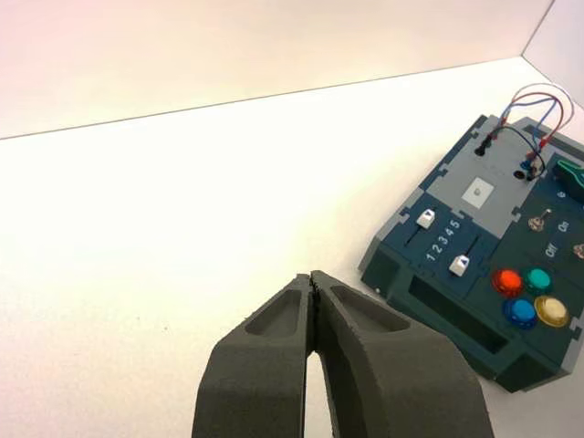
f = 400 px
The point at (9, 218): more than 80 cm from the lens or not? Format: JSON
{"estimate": false}
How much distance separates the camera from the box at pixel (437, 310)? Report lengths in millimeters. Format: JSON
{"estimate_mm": 404}
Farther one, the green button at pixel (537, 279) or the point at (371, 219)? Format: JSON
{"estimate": "point at (371, 219)"}
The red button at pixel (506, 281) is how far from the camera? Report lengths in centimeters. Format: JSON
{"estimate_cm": 40.0}
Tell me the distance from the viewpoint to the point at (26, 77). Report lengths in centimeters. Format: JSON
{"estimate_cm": 49.5}
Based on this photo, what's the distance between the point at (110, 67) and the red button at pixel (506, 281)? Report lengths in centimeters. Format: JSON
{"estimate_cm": 54.8}
